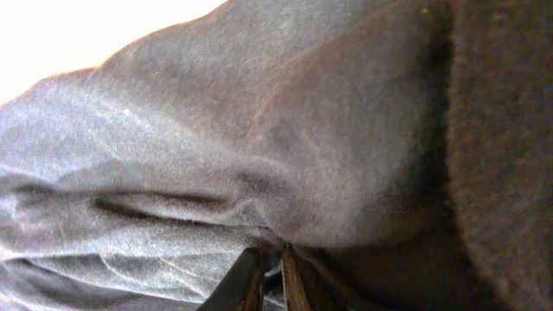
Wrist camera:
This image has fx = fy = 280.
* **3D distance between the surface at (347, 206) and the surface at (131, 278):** 10.3 centimetres
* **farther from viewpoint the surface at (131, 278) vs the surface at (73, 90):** the surface at (131, 278)
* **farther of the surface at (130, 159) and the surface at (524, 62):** the surface at (130, 159)
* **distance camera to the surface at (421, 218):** 7.6 centimetres
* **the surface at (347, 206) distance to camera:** 8.0 centimetres
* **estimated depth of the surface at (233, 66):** 8.6 centimetres
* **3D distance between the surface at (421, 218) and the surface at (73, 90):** 12.4 centimetres
